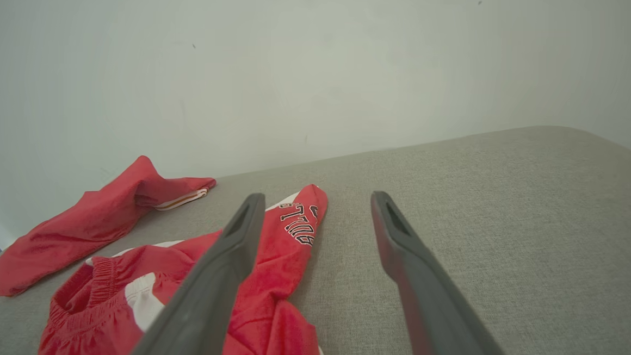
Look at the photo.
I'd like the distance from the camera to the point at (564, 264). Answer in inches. ~7.3 inches
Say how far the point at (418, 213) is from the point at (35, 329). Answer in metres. ~0.410 metres
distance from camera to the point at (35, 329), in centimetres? ~25.7 centimetres
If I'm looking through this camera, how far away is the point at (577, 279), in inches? ~6.8 inches
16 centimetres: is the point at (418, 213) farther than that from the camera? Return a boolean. true
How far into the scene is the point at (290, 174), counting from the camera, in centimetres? ~46.4 centimetres
